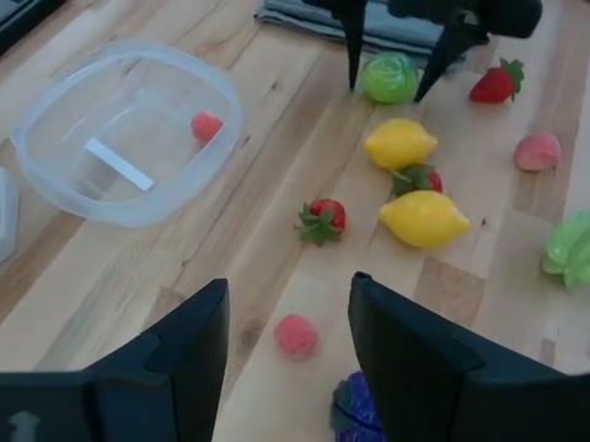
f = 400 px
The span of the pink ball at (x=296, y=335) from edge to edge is 2.8 centimetres.
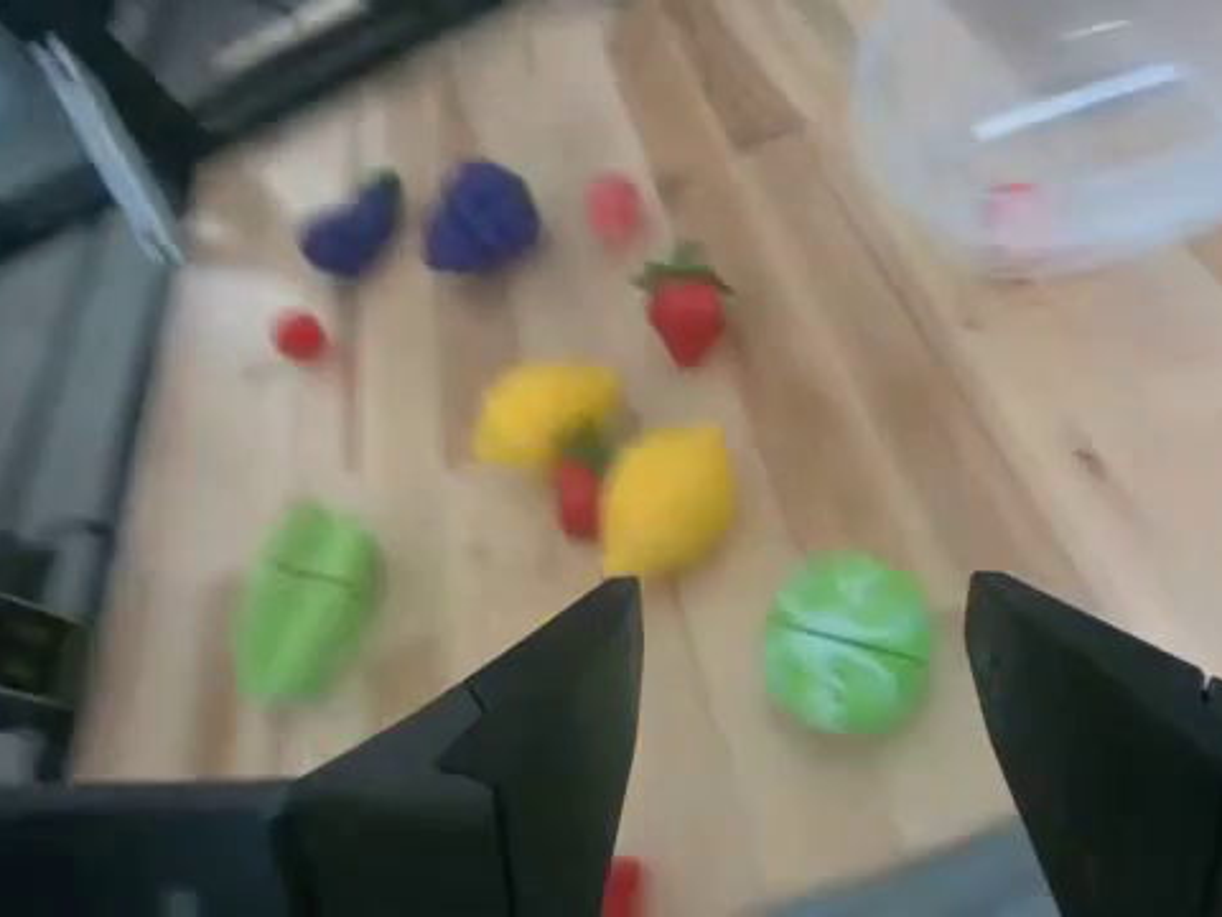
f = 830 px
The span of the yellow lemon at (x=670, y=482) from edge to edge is 4.5 centimetres.
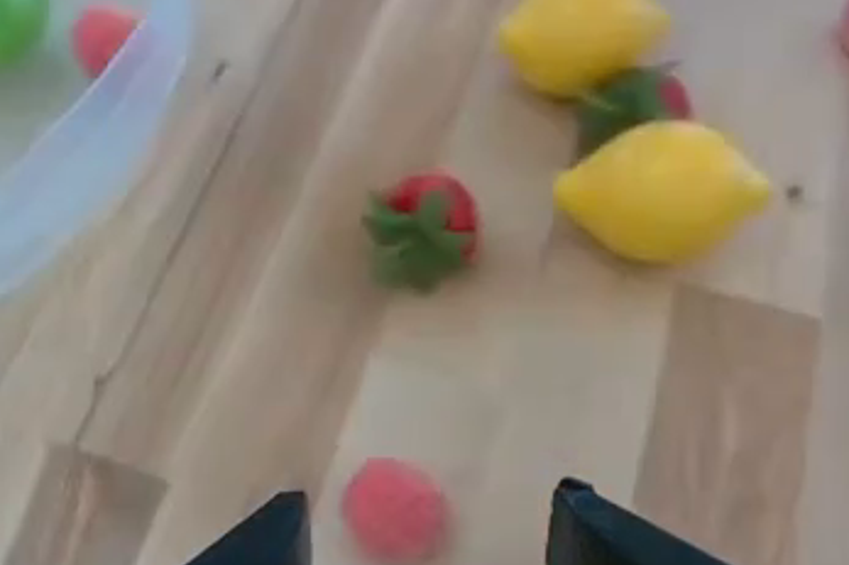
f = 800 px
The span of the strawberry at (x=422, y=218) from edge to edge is 3.3 centimetres.
